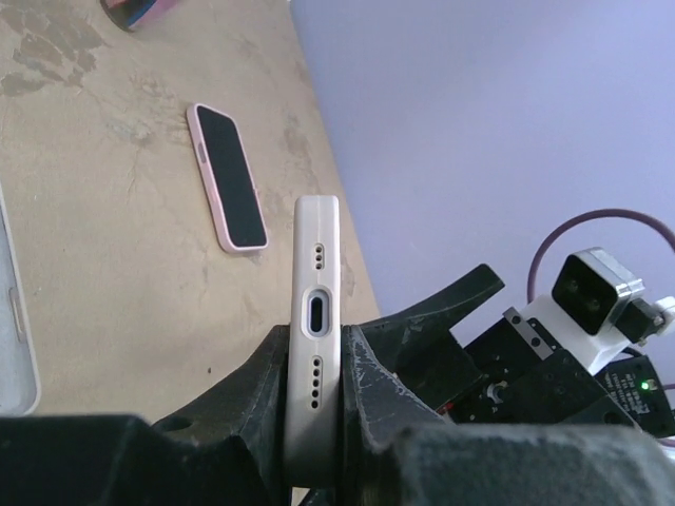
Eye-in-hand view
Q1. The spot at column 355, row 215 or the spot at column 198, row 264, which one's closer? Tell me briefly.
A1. The spot at column 198, row 264 is nearer the lens.

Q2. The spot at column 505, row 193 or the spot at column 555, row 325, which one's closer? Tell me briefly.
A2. The spot at column 555, row 325 is nearer the lens.

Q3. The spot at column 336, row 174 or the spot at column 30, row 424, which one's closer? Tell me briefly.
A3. The spot at column 30, row 424 is nearer the lens.

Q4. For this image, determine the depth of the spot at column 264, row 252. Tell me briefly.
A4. 0.502 m.

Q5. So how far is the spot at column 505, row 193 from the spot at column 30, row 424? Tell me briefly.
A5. The distance is about 0.780 m.

